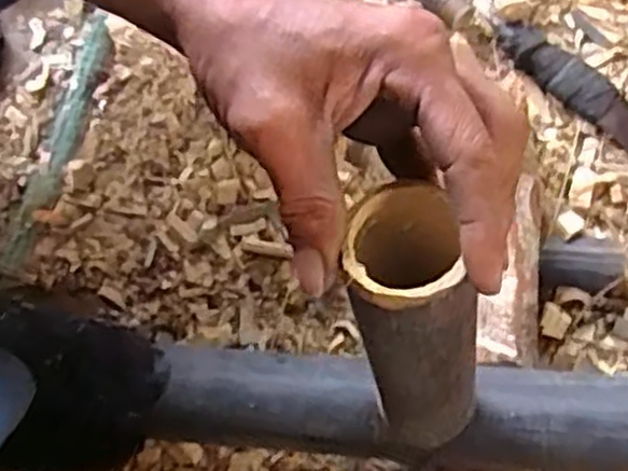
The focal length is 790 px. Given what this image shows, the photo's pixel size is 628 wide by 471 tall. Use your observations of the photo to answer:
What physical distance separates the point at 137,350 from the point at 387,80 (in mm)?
277

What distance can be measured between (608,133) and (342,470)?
1.053 ft

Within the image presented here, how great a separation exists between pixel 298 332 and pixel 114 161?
0.194 m

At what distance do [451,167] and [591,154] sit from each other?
355 millimetres

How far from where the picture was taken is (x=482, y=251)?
0.287 m

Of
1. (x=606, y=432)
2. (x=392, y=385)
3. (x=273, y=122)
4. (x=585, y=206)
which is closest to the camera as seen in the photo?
(x=273, y=122)

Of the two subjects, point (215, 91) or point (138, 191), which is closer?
point (215, 91)

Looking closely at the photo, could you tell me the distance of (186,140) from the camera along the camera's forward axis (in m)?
0.621

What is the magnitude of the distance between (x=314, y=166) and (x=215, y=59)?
0.175 feet

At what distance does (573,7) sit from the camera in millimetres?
630

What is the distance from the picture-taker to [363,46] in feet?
0.932

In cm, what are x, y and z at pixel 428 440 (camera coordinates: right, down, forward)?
(6.5, 11.7, 45.3)

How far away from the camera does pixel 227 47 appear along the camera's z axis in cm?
29.0

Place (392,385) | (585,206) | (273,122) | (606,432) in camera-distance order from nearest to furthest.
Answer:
(273,122), (392,385), (606,432), (585,206)

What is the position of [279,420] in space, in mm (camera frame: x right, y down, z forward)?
(-21, 114, 495)

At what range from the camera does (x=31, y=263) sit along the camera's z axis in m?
0.609

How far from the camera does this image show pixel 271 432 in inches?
19.65

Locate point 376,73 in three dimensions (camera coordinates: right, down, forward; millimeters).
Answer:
(23, -59, 285)

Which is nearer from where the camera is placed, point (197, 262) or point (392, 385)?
point (392, 385)

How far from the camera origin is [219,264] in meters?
0.600

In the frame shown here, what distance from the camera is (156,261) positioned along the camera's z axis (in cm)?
60.7

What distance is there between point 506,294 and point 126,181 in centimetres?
29.9

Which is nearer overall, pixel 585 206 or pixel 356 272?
pixel 356 272
